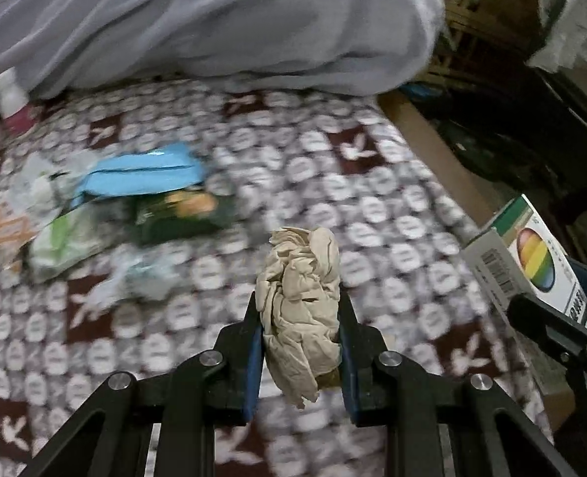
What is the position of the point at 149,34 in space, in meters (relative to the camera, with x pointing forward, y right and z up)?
(0.243, -0.155, 0.215)

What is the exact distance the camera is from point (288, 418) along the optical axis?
0.166 meters

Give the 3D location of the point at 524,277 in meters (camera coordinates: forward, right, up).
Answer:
(0.105, 0.101, -0.018)

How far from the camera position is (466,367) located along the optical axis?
0.187 m

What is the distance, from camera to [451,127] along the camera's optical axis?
109.8 centimetres

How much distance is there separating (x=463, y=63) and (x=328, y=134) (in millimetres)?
1043

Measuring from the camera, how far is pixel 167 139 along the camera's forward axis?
29.9cm

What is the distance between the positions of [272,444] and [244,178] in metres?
0.205

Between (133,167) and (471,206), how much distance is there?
332mm

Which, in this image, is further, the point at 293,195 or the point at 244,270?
the point at 293,195

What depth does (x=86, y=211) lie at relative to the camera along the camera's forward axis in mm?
233

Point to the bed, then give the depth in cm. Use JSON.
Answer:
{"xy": [328, 183], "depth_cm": 26.6}

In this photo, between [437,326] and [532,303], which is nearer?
[532,303]

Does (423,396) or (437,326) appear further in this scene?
(437,326)

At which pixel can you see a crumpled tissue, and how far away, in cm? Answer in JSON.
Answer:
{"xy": [298, 298], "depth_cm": 9.9}

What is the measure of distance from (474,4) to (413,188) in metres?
0.987

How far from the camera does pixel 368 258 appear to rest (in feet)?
0.743

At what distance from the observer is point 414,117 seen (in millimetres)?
357

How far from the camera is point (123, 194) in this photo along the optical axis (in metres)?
0.217
